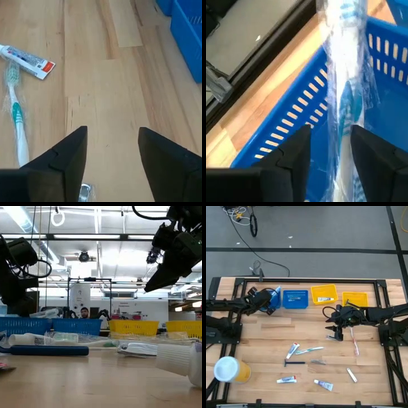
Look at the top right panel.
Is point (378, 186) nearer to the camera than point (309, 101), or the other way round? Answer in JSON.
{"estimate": "point (378, 186)"}
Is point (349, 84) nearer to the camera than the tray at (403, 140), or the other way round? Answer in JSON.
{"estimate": "point (349, 84)"}
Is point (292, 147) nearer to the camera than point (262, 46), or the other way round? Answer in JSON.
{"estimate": "point (292, 147)"}
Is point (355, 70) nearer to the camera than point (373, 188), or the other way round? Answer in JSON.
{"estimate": "point (373, 188)"}
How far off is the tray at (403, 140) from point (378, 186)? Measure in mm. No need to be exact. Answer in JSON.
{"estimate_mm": 83}
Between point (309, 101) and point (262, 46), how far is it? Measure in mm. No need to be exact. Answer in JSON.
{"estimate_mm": 117}
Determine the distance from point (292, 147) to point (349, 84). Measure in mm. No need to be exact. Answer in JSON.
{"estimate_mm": 59}
